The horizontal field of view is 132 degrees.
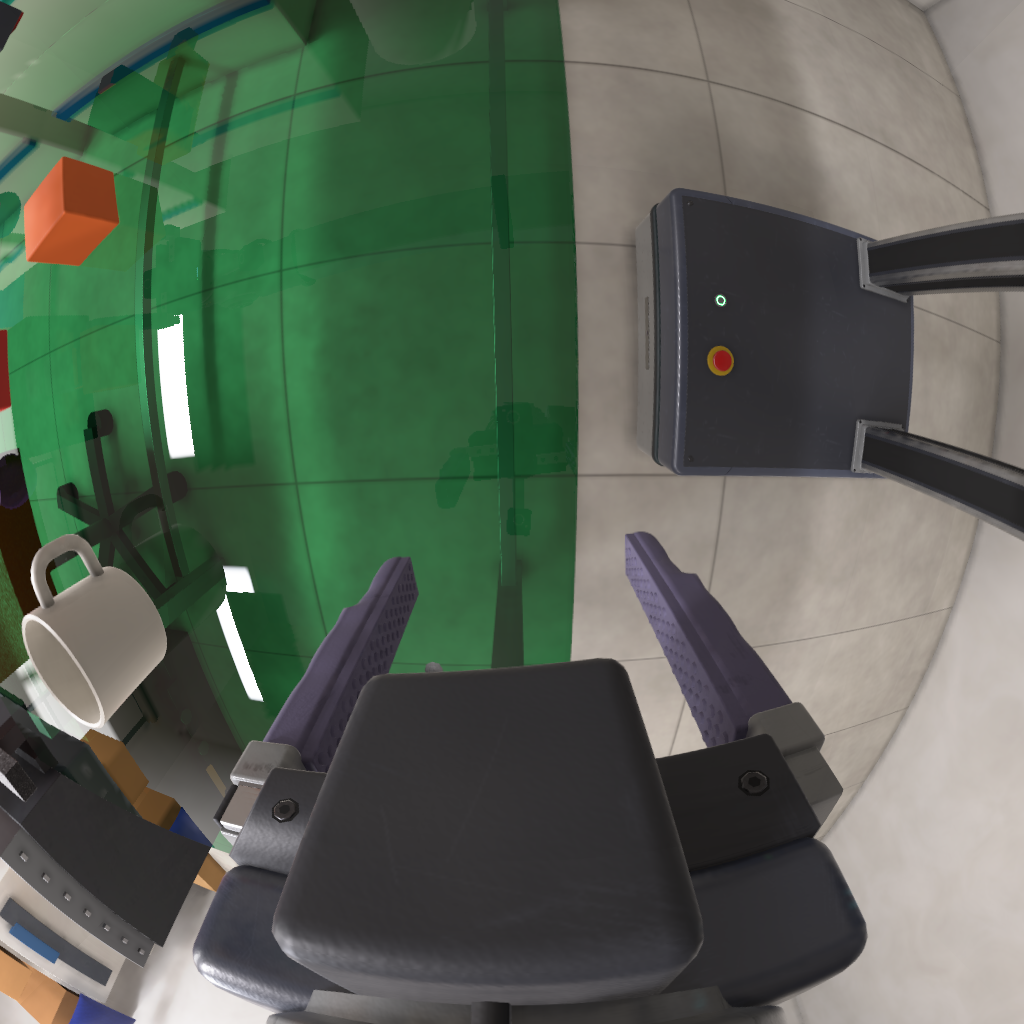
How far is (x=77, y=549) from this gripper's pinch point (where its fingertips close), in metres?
0.298

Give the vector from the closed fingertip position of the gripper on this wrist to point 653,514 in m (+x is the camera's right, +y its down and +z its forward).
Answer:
(0.319, -0.015, 0.810)

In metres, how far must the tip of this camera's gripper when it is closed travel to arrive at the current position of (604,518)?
0.839

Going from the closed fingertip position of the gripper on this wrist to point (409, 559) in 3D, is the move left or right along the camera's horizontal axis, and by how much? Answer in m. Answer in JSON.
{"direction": "left", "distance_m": 0.041}

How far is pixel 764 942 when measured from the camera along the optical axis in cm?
2.5

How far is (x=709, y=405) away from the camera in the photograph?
2.116 ft

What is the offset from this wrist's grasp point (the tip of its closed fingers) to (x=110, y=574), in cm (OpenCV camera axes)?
(-28.8, 2.4, 5.5)

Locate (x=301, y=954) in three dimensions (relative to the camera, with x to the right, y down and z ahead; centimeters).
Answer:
(-1.5, 3.1, 1.8)

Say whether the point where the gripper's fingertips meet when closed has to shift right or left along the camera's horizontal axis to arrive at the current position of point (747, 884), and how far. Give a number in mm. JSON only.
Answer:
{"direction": "right", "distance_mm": 24}

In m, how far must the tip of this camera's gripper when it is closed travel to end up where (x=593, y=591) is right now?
0.909

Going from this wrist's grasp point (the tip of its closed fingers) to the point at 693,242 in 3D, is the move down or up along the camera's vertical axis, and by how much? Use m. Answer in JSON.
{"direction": "up", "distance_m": 0.439}

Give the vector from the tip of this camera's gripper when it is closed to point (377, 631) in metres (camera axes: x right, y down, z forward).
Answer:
(-0.041, 0.014, -0.046)

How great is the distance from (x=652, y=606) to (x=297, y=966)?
12.4cm

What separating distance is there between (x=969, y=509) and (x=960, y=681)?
4.495 feet

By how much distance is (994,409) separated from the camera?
0.846m

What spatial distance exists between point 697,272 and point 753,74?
804mm

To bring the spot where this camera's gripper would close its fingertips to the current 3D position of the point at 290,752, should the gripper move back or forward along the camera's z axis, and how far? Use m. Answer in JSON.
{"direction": "back", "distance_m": 0.097}

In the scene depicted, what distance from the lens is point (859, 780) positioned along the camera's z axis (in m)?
1.392

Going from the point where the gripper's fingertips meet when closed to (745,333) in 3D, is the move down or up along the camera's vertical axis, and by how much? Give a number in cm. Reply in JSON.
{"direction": "up", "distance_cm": 30.6}

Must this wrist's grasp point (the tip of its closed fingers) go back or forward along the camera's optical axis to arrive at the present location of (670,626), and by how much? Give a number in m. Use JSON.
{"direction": "back", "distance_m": 0.059}
